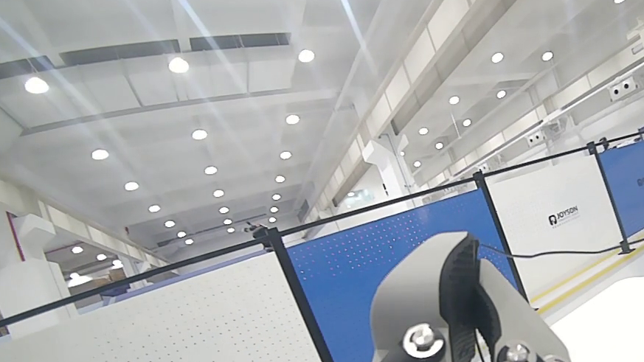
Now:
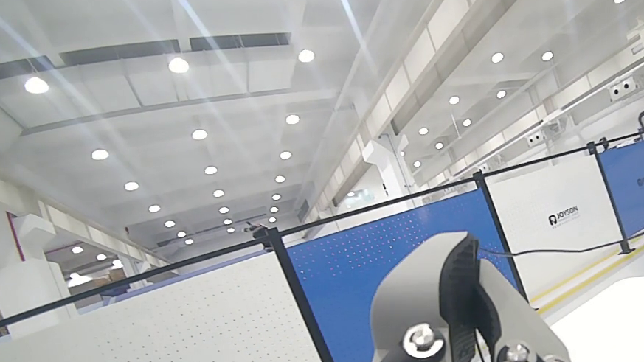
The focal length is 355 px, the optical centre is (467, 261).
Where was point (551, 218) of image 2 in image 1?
[551, 218]
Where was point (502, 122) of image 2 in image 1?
[502, 122]
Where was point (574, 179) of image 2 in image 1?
[574, 179]
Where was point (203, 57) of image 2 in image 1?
[203, 57]
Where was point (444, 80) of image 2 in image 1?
[444, 80]
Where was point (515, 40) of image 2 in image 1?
[515, 40]
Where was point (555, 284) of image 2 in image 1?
[555, 284]
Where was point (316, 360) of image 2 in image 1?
[316, 360]
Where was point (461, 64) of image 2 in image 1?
[461, 64]
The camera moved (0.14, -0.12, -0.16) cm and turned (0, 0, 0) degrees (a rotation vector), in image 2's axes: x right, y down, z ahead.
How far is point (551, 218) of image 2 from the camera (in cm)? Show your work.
Match in image 1: (551, 218)
Lens distortion: small
Without the rotation = (551, 218) rotated by (0, 0, 0) degrees = (551, 218)
Disparity in x = 551 - 551 = 0 px, too small to triangulate
Depth ~ 303.8 cm
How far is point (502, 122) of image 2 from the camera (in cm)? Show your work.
Match in image 1: (502, 122)
Lens distortion: small
Without the rotation = (502, 122) rotated by (0, 0, 0) degrees = (502, 122)
Disparity in x = 502 - 502 = 0 px, too small to triangulate
Depth ~ 636.0 cm
